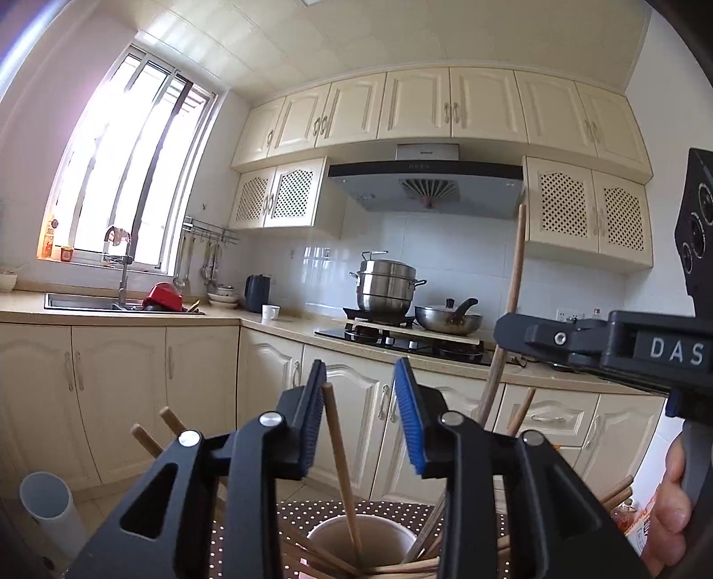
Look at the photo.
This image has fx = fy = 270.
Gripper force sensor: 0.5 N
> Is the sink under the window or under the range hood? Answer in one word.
Window
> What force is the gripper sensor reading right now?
0.5 N
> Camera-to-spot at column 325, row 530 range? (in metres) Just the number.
0.143
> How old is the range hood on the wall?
Can't tell from the photo.
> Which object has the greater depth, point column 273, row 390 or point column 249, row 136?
point column 249, row 136
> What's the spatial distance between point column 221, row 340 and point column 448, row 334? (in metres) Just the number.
1.050
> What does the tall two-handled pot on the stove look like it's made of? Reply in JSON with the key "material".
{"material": "metal"}
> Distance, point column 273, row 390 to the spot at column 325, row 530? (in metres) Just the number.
1.179
